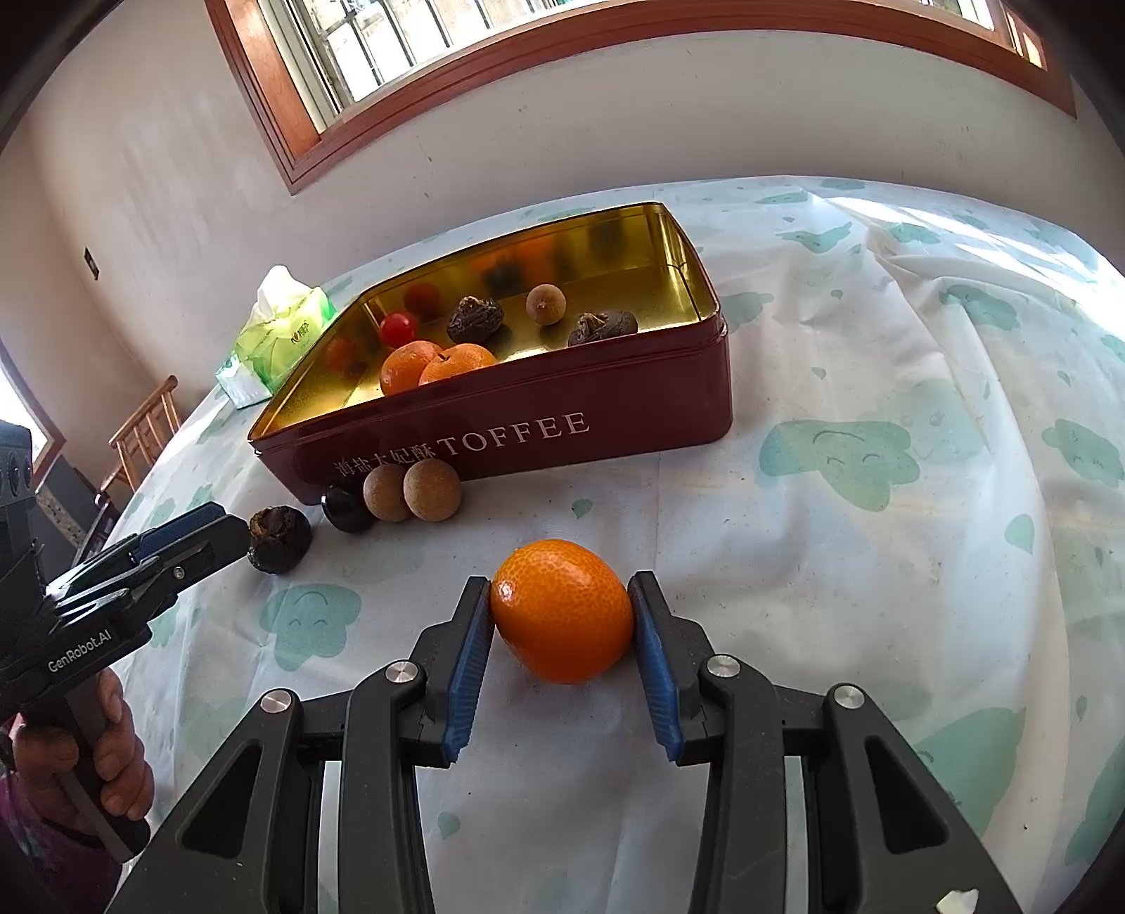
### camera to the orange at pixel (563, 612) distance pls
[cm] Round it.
10 cm

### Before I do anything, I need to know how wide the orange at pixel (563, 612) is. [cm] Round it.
3 cm

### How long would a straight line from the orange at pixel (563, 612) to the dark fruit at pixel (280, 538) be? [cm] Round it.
15 cm

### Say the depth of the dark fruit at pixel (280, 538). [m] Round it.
0.17 m

